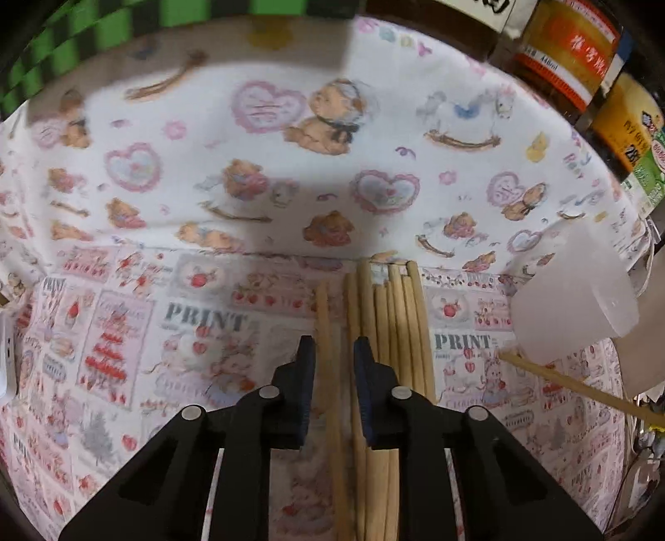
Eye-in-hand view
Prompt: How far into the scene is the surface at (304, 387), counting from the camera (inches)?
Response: 3.3

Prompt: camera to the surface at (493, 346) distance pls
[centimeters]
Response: 16.3

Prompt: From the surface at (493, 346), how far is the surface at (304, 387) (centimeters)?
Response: 15.7

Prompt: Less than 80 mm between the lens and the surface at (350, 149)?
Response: no

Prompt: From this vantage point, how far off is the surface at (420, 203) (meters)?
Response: 0.132

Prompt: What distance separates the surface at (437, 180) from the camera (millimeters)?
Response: 117

